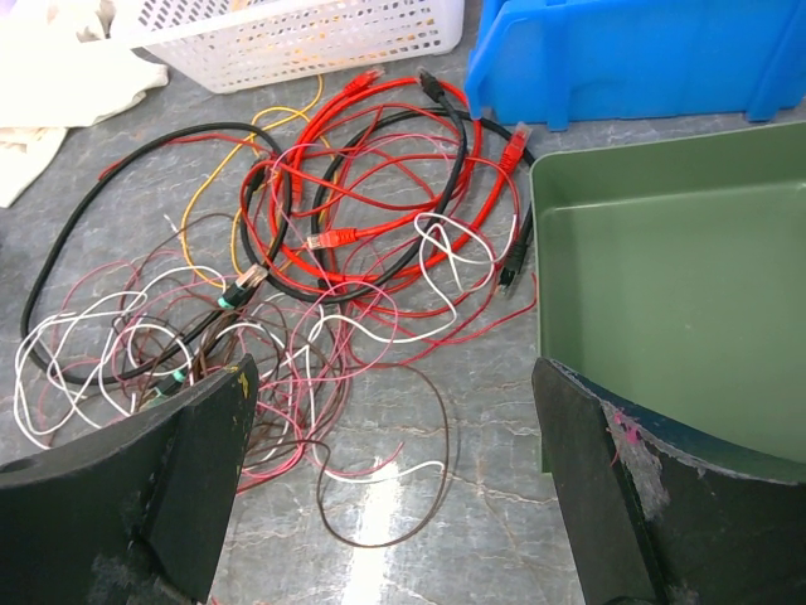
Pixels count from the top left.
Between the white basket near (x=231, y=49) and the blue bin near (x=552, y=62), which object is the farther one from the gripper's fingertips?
The white basket
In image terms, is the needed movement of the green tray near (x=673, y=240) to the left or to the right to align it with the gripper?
Left
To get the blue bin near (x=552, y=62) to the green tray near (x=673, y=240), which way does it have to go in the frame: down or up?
Down
